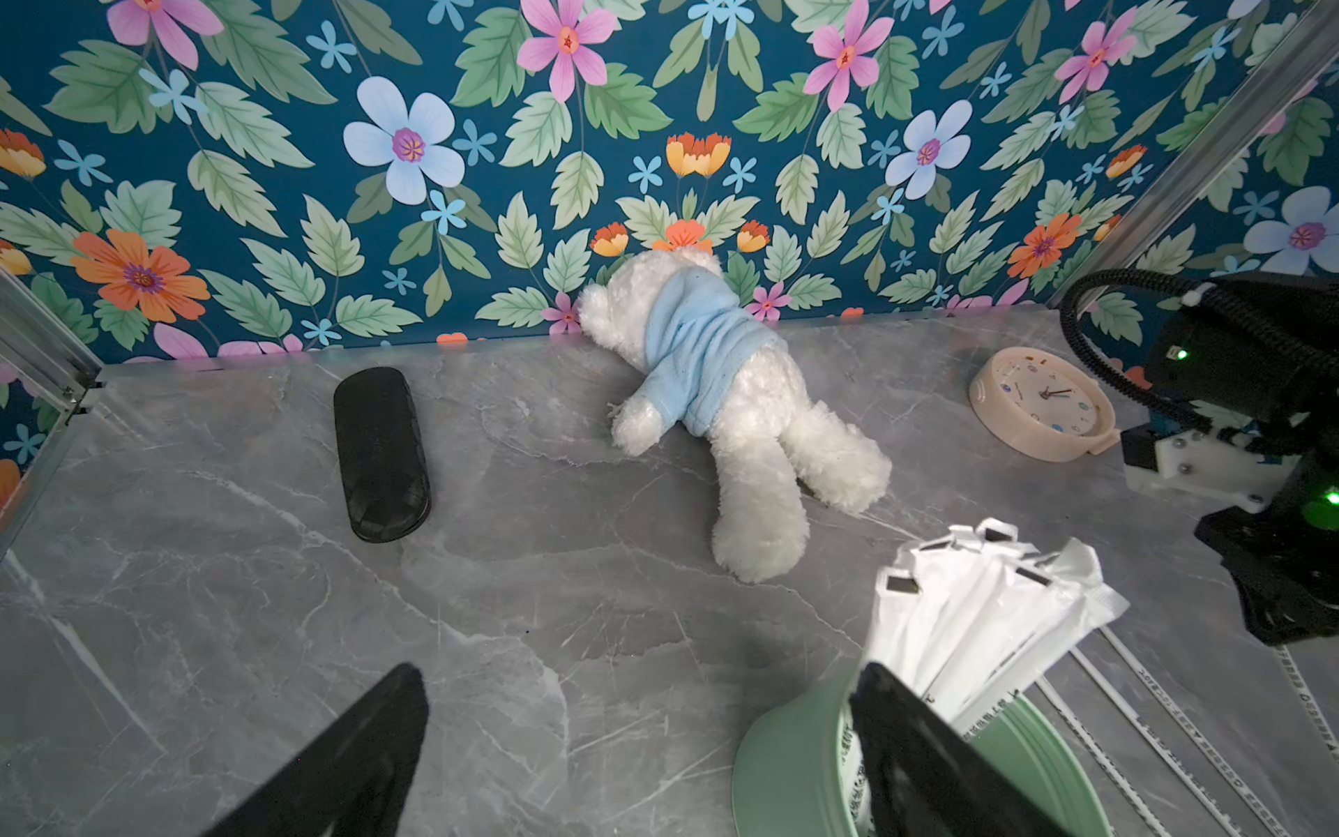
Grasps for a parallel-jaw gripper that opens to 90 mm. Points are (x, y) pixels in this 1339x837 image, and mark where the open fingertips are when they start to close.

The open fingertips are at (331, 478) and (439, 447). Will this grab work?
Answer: Yes

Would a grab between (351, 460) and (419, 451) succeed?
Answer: No

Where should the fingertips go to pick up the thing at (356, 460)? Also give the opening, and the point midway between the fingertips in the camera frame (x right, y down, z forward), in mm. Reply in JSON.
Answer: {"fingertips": [[333, 474], [437, 444]], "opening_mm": 83, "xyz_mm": [-224, 30, 403]}

